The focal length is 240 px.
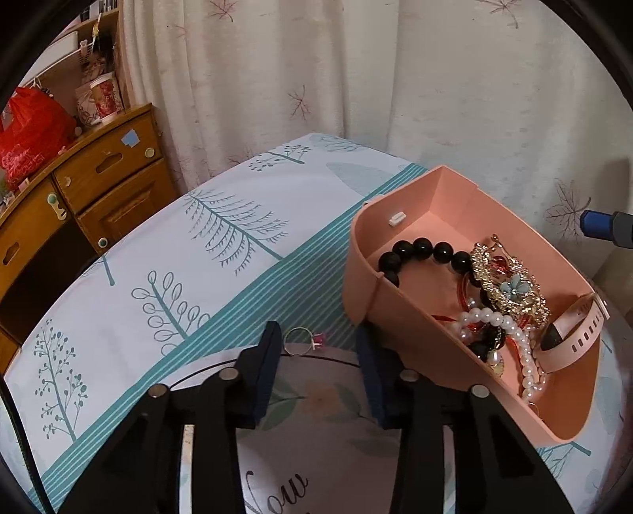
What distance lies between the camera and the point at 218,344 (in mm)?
127

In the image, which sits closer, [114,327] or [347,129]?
[114,327]

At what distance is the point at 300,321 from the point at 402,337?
61mm

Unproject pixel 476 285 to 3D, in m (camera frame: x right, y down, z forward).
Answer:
(0.099, 0.011, 0.126)

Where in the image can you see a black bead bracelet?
(423, 251)

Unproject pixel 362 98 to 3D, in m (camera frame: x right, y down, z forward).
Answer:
(0.071, -0.255, 0.298)

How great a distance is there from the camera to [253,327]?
5.31 inches

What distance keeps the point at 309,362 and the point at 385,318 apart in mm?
49

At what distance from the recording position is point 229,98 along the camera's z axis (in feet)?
1.19

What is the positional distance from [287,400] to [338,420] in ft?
0.09

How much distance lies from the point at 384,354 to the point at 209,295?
114 millimetres

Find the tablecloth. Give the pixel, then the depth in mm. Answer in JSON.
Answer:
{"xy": [237, 253], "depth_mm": 171}

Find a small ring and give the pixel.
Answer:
(303, 342)

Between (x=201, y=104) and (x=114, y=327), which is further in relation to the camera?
(x=201, y=104)

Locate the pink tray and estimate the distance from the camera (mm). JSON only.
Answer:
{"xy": [400, 312], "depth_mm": 91}

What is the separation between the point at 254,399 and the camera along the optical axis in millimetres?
69

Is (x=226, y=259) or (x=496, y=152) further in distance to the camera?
(x=496, y=152)

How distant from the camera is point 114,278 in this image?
0.15 meters

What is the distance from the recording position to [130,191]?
1.817ft

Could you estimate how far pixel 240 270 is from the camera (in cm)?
16.1

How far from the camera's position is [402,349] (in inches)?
4.01
